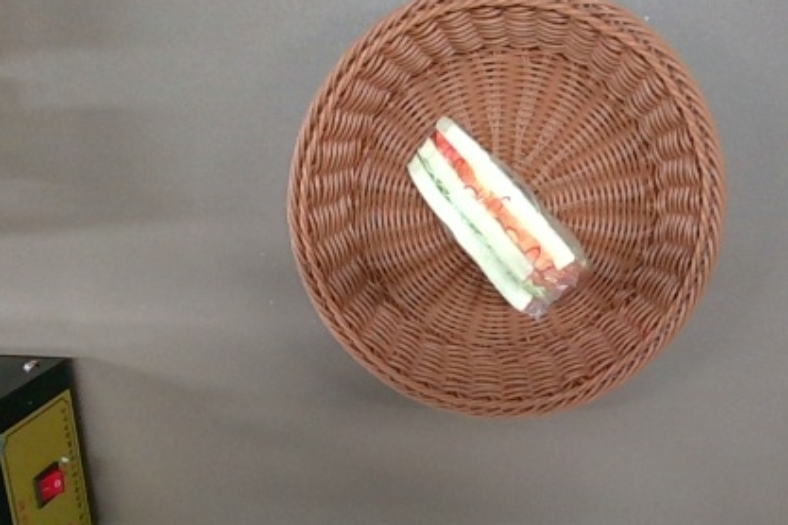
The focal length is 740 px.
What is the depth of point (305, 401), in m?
0.606
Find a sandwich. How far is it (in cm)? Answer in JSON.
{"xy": [499, 214], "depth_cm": 45.4}
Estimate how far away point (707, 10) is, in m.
0.499
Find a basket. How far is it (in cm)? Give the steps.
Position in the image: (358, 257)
Opposite edges: (288, 197), (724, 197)
Span in the image = 724 − 288 = 436 px
Real span ≈ 29.1 cm
Depth = focal length × real span ÷ span in the image = 740 × 29.1 ÷ 436 = 49.4 cm
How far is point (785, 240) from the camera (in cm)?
54.6
